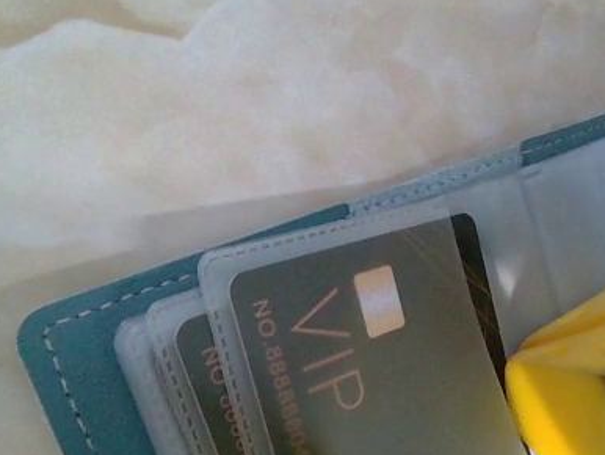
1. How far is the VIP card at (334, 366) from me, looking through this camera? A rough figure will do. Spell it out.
Ten centimetres.
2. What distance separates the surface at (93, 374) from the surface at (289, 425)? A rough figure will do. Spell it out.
Three centimetres.
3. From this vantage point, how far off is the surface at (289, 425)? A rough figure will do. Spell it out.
Nine centimetres.
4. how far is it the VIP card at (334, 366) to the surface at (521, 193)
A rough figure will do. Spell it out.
Six centimetres.
